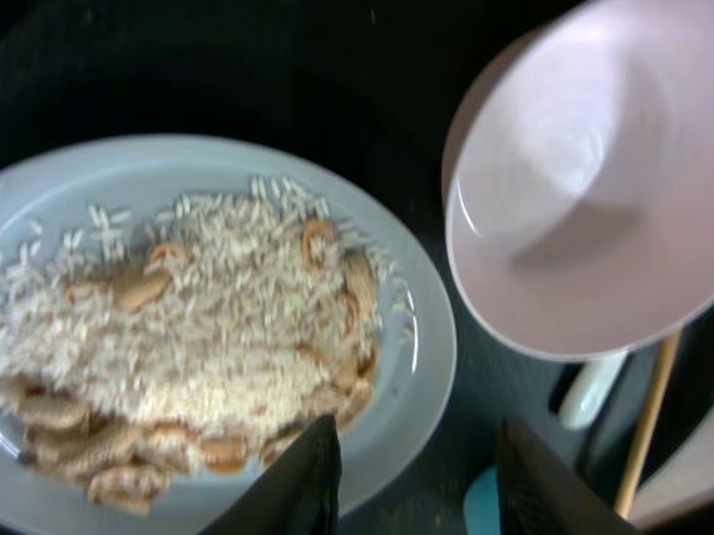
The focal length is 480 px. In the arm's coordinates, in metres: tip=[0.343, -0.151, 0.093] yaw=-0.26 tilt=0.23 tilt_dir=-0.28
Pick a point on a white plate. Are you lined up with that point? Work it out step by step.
White plate: at (131, 173)
Going straight down, the gripper lands at: (361, 245)
Gap right in the picture ≈ -0.071 m
Gap up in the picture ≈ 0.032 m
Picture right, in the arm's axes = (cos(yaw), sin(yaw)) = (cos(-0.26), sin(-0.26)) = (0.966, -0.257)
Picture up, in the arm's axes = (-sin(yaw), cos(yaw)) = (0.257, 0.966)
Move = gap right × picture right + gap up × picture up = -0.071 × (0.966, -0.257) + 0.032 × (0.257, 0.966) = (-0.060, 0.049) m
Target = tip + move = (0.343, -0.151) + (-0.060, 0.049) = (0.283, -0.102) m
Distance to move = √((-0.060)² + 0.049²) = 0.077 m
Lined up (within 0.02 m)? 0.077 ≥ 0.02, so no
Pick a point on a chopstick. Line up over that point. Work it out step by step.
Chopstick: at (670, 355)
Going straight down, the gripper lands at: (361, 245)
Gap right in the picture ≈ 0.147 m
Gap up in the picture ≈ -0.069 m
Picture right, in the arm's axes = (cos(yaw), sin(yaw)) = (cos(-0.26), sin(-0.26)) = (0.966, -0.257)
Picture up, in the arm's axes = (-sin(yaw), cos(yaw)) = (0.257, 0.966)
Move = gap right × picture right + gap up × picture up = 0.147 × (0.966, -0.257) + (-0.069) × (0.257, 0.966) = (0.124, -0.104) m
Target = tip + move = (0.343, -0.151) + (0.124, -0.104) = (0.467, -0.255) m
Distance to move = √(0.124² + (-0.104)²) = 0.162 m
Lined up to begin with (within 0.02 m)? 0.162 ≥ 0.02, so no
